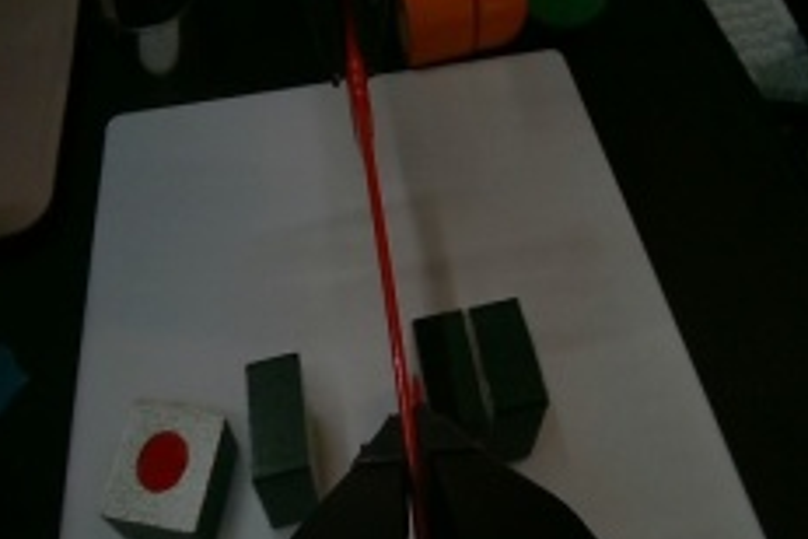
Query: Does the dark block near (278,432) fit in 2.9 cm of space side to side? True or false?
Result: True.
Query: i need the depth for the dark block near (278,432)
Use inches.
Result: It's 7.3 in away.
